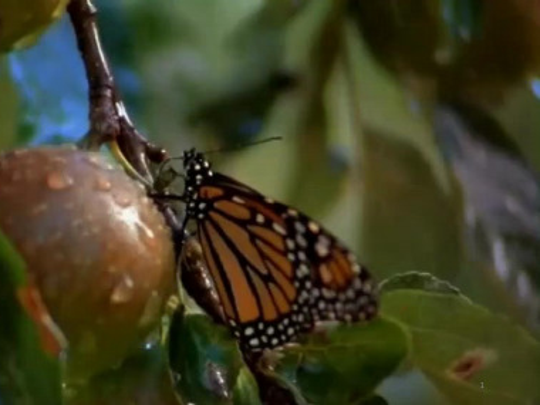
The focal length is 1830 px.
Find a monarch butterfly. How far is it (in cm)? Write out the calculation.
Location: (270, 262)
Edges: (184, 165), (353, 321)
Size in the image = √((353 − 184)² + (321 − 165)²) = 230 px
Physical size ≈ 6.1 cm
Distance from the camera = focal length × physical size / size in the image = 1830 × 6.1 / 230 = 48.5 cm
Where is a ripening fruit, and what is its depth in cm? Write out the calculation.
Location: (83, 246)
Edges: (23, 149), (139, 343)
Size in the image = √((139 − 23)² + (343 − 149)²) = 226 px
Physical size ≈ 5.3 cm
Distance from the camera = focal length × physical size / size in the image = 1830 × 5.3 / 226 = 42.9 cm
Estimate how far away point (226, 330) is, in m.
0.466
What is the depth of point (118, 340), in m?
0.432
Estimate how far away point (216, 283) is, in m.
0.475
